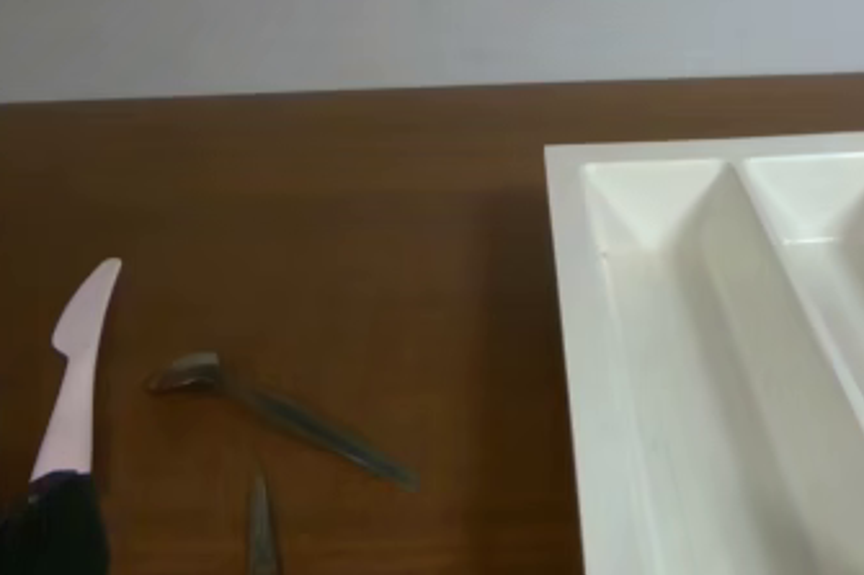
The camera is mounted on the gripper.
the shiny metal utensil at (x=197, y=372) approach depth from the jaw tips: 8.8 in
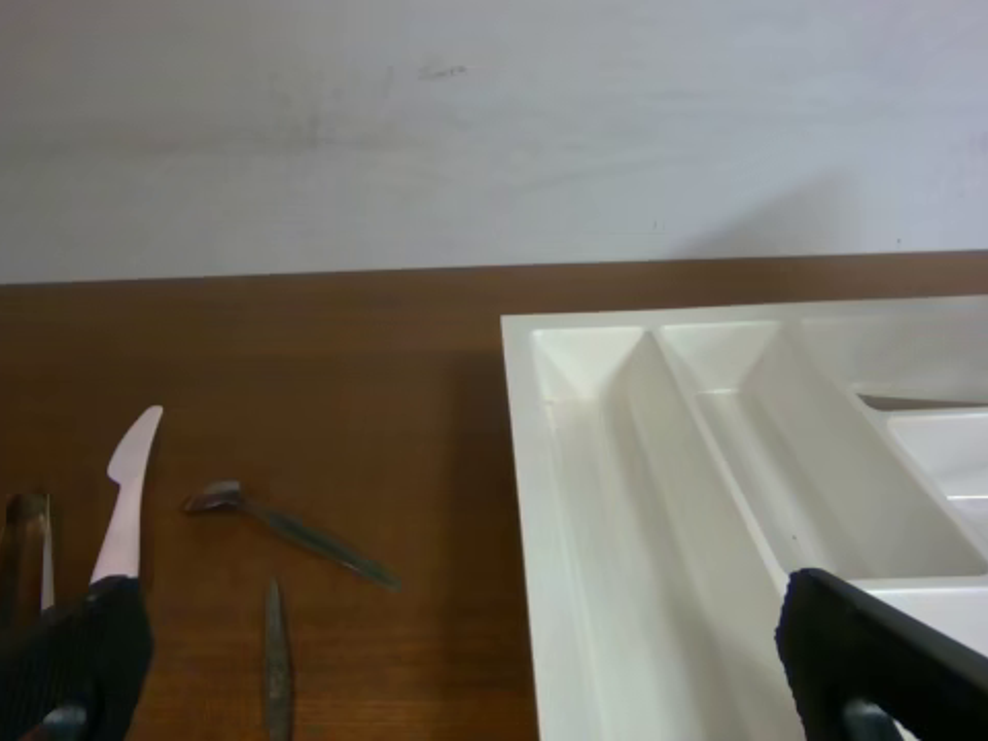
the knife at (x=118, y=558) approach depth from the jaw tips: 7.2 in
